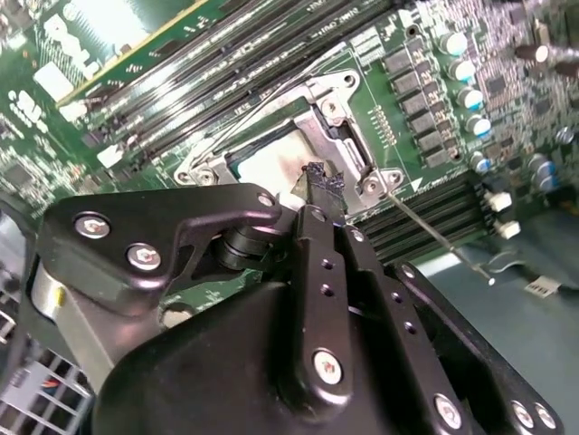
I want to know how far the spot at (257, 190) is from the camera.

The spot at (257, 190) sits about 11.6 cm away.

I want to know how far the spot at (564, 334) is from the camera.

The spot at (564, 334) sits about 15.3 cm away.

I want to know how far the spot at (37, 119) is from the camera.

The spot at (37, 119) sits about 16.9 cm away.

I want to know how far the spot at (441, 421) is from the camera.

The spot at (441, 421) sits about 6.1 cm away.

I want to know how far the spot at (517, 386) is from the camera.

The spot at (517, 386) sits about 8.5 cm away.

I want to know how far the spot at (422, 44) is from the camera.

The spot at (422, 44) sits about 15.3 cm away.

